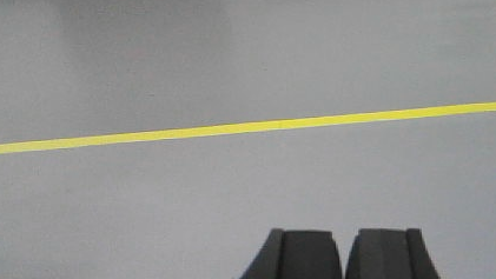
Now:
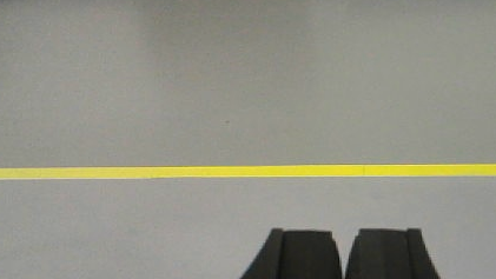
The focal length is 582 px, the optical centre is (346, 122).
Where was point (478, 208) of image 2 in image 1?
[379, 145]
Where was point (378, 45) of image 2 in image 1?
[290, 23]
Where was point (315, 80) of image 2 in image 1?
[232, 55]
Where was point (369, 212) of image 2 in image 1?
[286, 156]
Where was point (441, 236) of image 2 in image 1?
[347, 168]
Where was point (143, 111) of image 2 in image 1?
[68, 92]
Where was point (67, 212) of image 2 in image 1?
[3, 180]
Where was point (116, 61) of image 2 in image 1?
[36, 52]
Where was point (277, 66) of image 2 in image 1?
[196, 46]
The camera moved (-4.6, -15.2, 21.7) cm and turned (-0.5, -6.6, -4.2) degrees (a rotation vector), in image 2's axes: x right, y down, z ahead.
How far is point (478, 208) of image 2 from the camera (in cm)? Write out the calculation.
In image 1: (379, 145)
Lens distortion: small
With the camera's turn undone = (379, 145) rotated by (0.5, 6.6, 4.2) degrees = (445, 145)
Disparity in y = 145 - 208 = -63 px
Pixels from centre = 145 - 122 = 23 px
Depth = (focal length * move down - pixels from centre * move ahead) / disparity = (582 * (-15.2) - 23 * 21.7) / (-63) = (-8846.4 - 499.1) / (-63) = -9345.5 / (-63) = 148.3 cm
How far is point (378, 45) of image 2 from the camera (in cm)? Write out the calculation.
In image 1: (290, 23)
Lens distortion: small
With the camera's turn undone = (290, 23) rotated by (0.5, 6.6, 4.2) degrees = (365, 17)
Disparity in y = 17 - 45 = -28 px
Pixels from centre = 17 - 122 = -105 px
Depth = (focal length * move down - pixels from centre * move ahead) / disparity = (582 * (-15.2) - (-105) * 21.7) / (-28) = (-8846.4 - (-2278.5)) / (-28) = -6567.9 / (-28) = 234.6 cm
